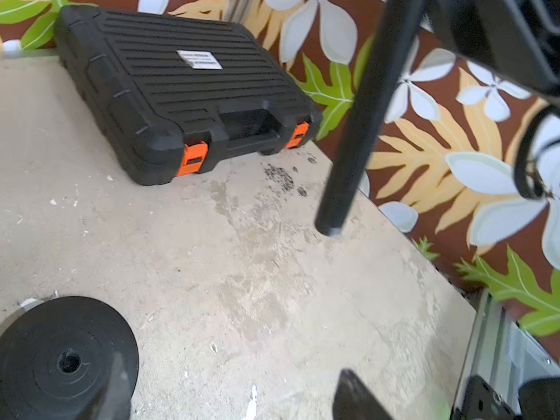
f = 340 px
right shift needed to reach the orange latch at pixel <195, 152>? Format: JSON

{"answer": false}

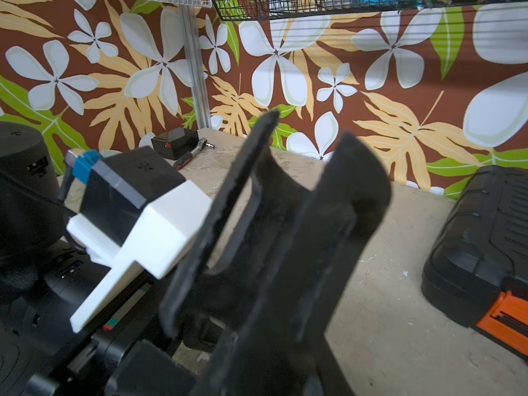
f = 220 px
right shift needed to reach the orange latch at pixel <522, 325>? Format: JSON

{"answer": true}

